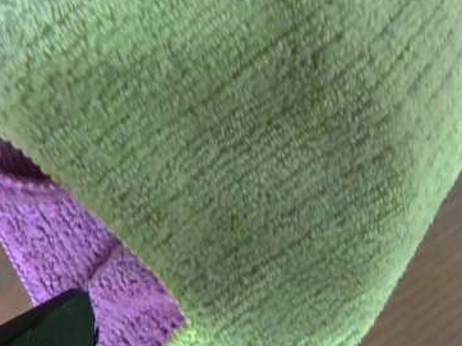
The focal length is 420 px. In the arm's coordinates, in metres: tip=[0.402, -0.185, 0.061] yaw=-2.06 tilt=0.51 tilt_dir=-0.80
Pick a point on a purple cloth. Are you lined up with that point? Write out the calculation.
Purple cloth: at (67, 253)
Where the gripper would land: (280, 307)
Error right in the picture: about -0.069 m
Error up in the picture: about 0.008 m
Picture right, in the arm's axes = (cos(yaw), sin(yaw)) = (cos(-2.06), sin(-2.06)) = (-0.470, -0.883)
Picture up, in the arm's axes = (-sin(yaw), cos(yaw)) = (0.883, -0.470)
Move = error right * picture right + error up * picture up = -0.069 * (-0.470, -0.883) + 0.008 * (0.883, -0.470) = (0.039, 0.057) m
Goal = tip + move = (0.402, -0.185) + (0.039, 0.057) = (0.441, -0.128) m
Length of the move = sqrt(0.039^2 + 0.057^2) = 0.069 m
Lined up (within 0.02 m)? 0.069 >= 0.02, so no
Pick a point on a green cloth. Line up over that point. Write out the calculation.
Green cloth: at (250, 87)
Where the gripper would land: (280, 307)
Error right in the picture: about -0.009 m
Error up in the picture: about 0.055 m
Picture right, in the arm's axes = (cos(yaw), sin(yaw)) = (cos(-2.06), sin(-2.06)) = (-0.470, -0.883)
Picture up, in the arm's axes = (-sin(yaw), cos(yaw)) = (0.883, -0.470)
Move = error right * picture right + error up * picture up = -0.009 * (-0.470, -0.883) + 0.055 * (0.883, -0.470) = (0.053, -0.018) m
Goal = tip + move = (0.402, -0.185) + (0.053, -0.018) = (0.455, -0.203) m
Length of the move = sqrt(0.053^2 + (-0.018)^2) = 0.056 m
Lined up to begin with (within 0.02 m)? 0.056 >= 0.02, so no
